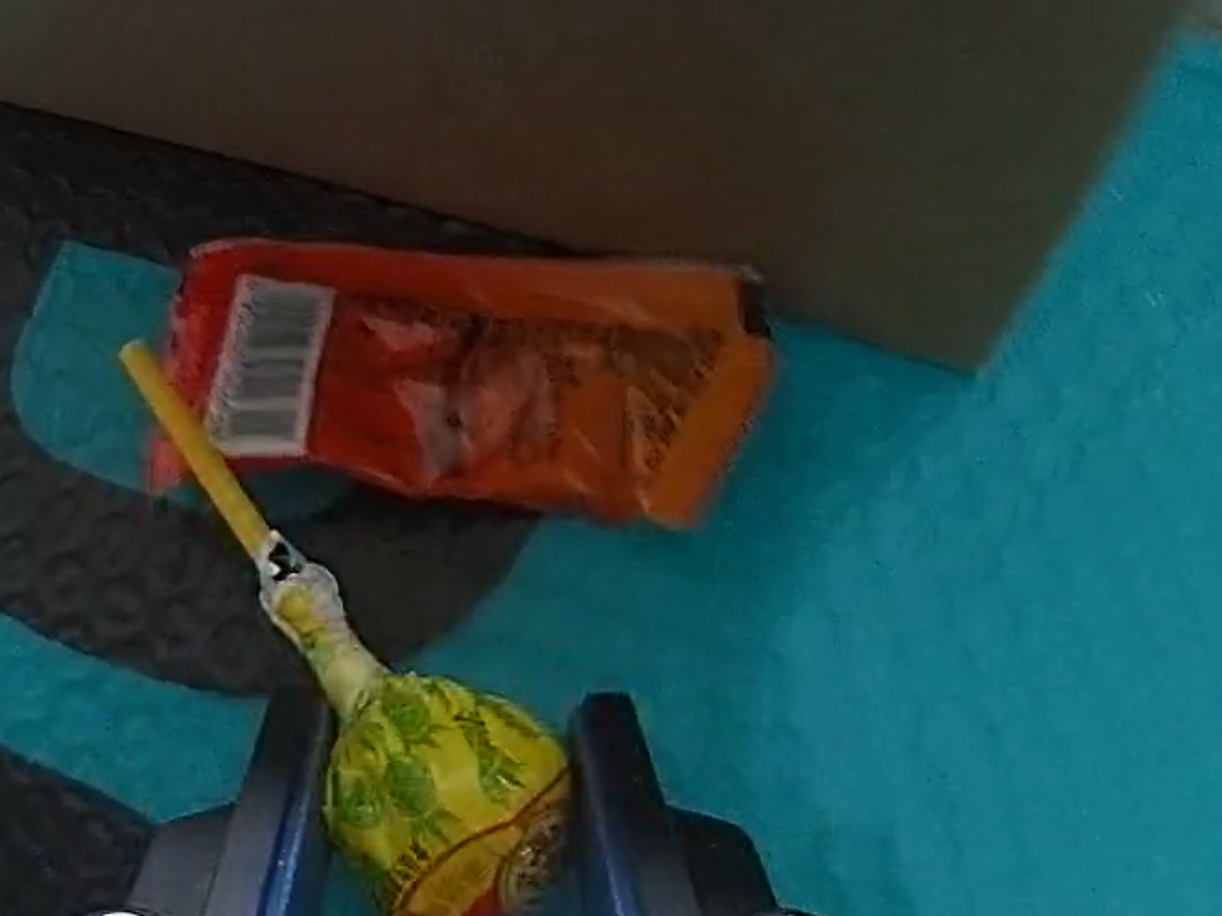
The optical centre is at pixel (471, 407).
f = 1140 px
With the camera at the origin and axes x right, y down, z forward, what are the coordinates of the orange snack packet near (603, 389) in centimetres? 1.8, -0.5, 13.5
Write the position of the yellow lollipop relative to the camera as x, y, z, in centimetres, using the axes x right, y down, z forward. -0.1, 3.3, 10.2
